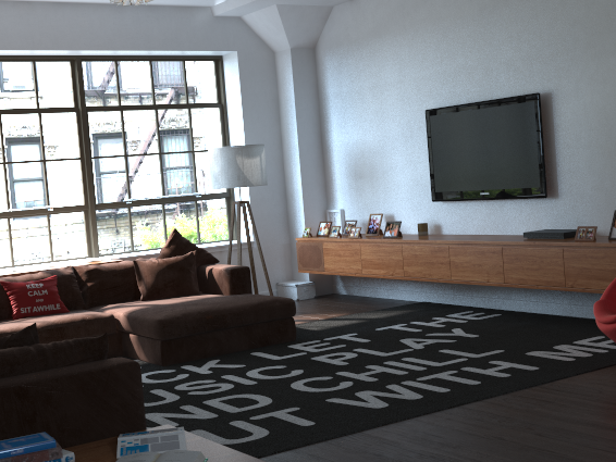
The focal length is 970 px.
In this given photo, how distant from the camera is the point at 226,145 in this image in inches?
395

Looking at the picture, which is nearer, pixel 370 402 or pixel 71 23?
pixel 370 402

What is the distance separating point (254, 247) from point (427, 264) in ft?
7.68

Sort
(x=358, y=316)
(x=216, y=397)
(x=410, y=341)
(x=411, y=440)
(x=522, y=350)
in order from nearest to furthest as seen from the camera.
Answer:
(x=411, y=440) < (x=216, y=397) < (x=522, y=350) < (x=410, y=341) < (x=358, y=316)

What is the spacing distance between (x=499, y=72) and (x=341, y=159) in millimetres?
2316

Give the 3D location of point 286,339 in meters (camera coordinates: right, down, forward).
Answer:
(-0.16, 0.82, 7.27)

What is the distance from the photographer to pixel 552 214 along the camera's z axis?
24.7 ft

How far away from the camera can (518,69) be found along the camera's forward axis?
7660 mm

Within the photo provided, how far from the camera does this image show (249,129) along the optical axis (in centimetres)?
983

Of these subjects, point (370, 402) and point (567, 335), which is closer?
point (370, 402)

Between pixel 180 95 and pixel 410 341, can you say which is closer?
pixel 410 341

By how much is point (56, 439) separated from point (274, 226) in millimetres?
6331

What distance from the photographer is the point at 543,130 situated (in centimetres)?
751

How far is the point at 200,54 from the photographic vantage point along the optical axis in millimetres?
9793

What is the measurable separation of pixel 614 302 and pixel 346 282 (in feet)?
15.0

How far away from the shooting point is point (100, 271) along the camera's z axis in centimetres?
791

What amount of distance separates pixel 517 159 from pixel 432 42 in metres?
1.45

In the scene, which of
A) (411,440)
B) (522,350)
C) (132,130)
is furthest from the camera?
(132,130)

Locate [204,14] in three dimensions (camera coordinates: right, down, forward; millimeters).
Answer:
(-1029, -2144, 9519)

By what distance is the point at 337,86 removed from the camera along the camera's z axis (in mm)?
9645

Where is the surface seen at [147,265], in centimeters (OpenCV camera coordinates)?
(-132, 29, 792)

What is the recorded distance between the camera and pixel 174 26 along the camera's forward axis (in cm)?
934

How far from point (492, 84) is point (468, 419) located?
388 centimetres
